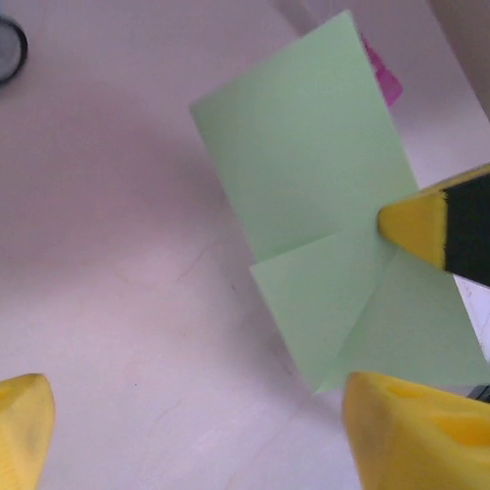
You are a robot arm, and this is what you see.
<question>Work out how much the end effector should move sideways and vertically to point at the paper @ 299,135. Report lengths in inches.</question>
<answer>You'd go 2.1 inches right and 1.3 inches up.</answer>
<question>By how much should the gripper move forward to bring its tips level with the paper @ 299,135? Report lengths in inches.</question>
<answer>Roughly 5.6 inches ahead of the tips.</answer>
